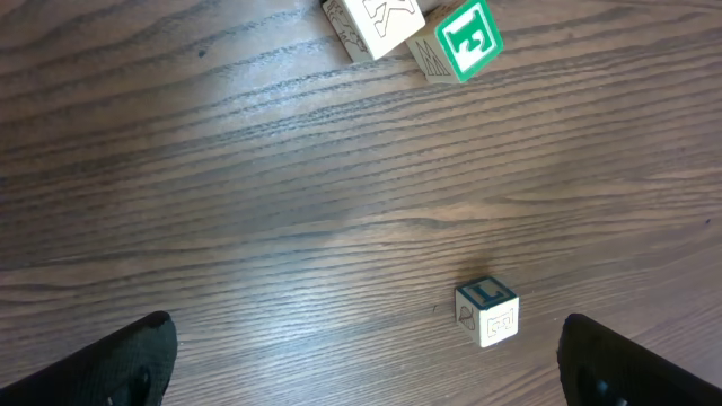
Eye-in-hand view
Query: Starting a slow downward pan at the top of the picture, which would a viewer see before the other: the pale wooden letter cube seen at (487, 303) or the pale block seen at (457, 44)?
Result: the pale block
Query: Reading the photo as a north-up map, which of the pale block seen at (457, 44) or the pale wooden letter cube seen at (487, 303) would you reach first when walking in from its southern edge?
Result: the pale wooden letter cube
